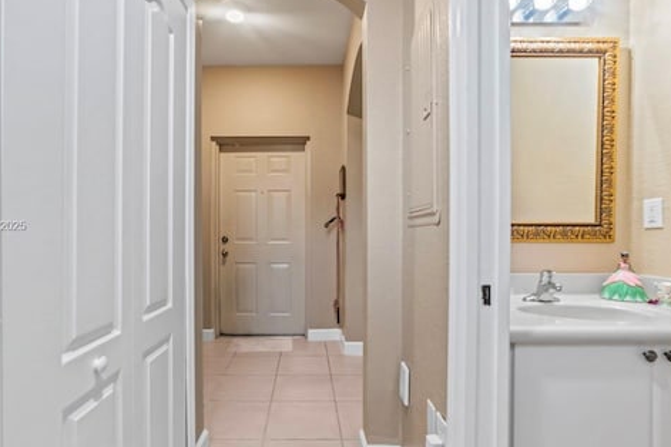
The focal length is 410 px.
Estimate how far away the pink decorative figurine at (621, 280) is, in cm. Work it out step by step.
Opposite edges: (624, 251), (624, 302)
Physical size ~ 20.2 cm
Size in the image = 302 - 251 = 51 px
Depth = focal length * physical size / size in the image = 410 * 20.2 / 51 = 162.4 cm
